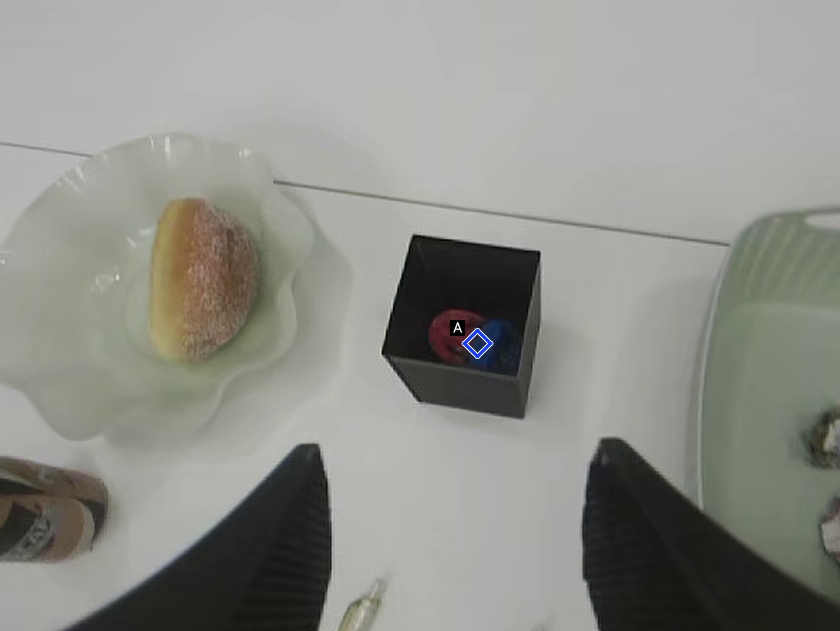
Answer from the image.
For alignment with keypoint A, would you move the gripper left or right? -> right
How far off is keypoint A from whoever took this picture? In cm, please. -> 42.3
